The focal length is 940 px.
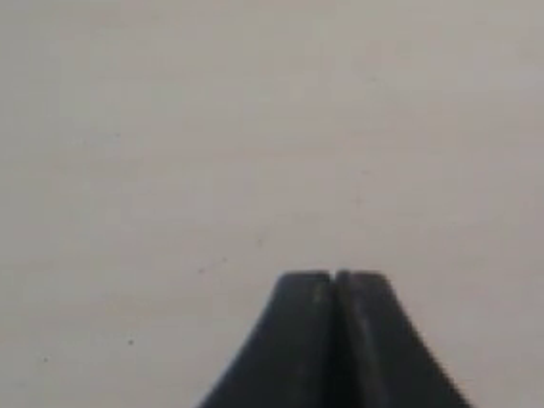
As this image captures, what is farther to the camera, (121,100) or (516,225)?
(121,100)

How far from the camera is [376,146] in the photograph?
43.4cm

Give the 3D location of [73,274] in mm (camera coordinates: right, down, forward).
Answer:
(-79, 27, 389)

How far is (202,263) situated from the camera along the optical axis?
15.21 inches

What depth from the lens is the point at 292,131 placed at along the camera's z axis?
44.8 centimetres

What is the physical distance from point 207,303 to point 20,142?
148mm

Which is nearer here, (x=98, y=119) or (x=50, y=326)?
(x=50, y=326)

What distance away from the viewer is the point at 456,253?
14.79 inches

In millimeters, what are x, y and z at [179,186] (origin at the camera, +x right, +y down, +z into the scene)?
(-41, -8, 425)

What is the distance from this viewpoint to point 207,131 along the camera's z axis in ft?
1.49

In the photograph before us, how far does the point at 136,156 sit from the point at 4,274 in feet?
0.27

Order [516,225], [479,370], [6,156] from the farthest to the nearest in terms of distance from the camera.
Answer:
[6,156] > [516,225] > [479,370]

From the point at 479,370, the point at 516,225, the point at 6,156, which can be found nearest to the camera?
the point at 479,370

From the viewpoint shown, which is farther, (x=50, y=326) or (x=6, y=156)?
(x=6, y=156)

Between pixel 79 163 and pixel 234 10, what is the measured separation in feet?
0.49

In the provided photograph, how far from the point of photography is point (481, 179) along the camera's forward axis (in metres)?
0.41

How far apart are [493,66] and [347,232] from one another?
0.14 metres

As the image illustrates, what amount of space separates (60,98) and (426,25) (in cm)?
20.0

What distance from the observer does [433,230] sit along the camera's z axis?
388 millimetres

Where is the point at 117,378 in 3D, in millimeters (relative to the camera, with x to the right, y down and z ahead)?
(-53, 60, 345)

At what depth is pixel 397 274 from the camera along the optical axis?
1.199ft

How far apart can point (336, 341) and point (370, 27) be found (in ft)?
1.42

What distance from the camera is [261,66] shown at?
1.617 ft
